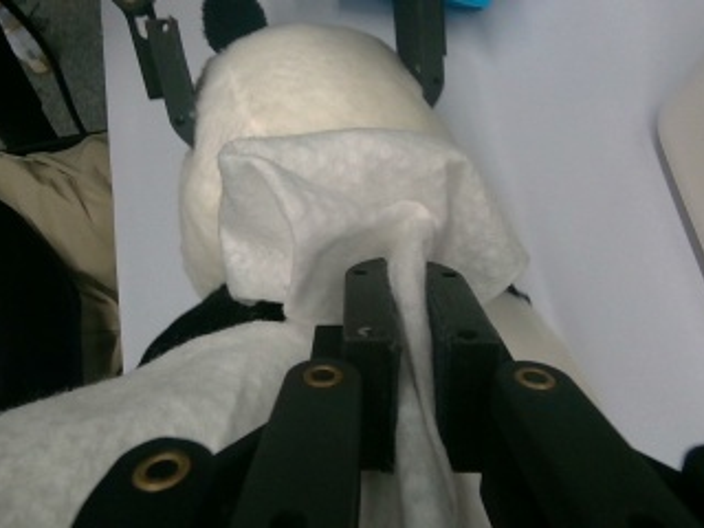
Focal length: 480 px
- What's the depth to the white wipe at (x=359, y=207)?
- Looks like 4.8 inches.
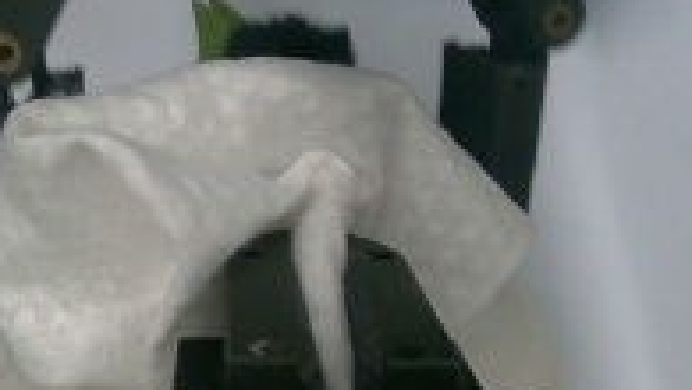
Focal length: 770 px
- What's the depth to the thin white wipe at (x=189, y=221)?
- Looks like 3.6 inches.
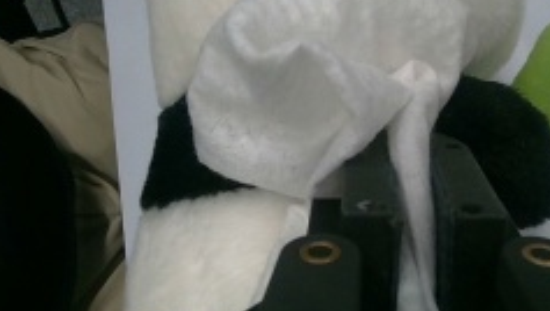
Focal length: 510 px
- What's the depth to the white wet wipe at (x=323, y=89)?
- Looks like 3.7 inches.
